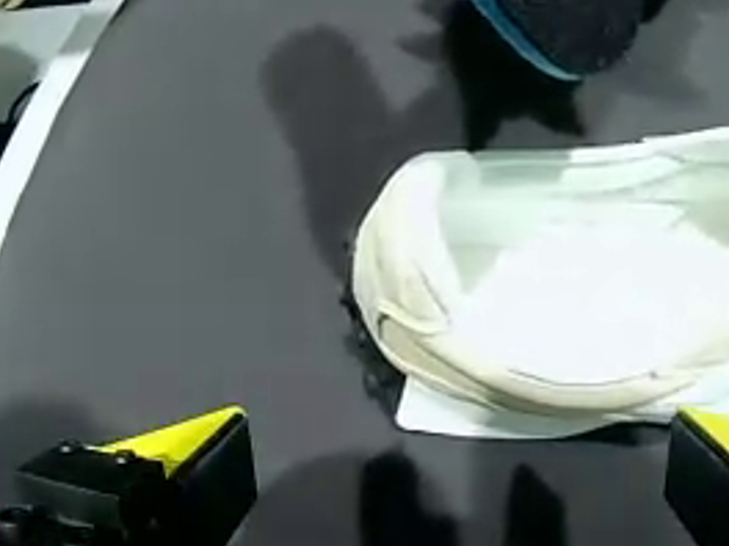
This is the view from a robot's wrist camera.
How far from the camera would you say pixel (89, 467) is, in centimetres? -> Close to 7.7cm.
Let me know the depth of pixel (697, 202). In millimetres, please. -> 184mm or so.
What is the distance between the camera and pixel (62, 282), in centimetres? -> Pixel (62, 282) sits about 29.2cm away.
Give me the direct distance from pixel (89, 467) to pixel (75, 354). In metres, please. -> They're about 0.226m apart.
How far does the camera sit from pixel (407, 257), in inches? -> 5.7in or so.
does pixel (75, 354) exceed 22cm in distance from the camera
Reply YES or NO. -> YES
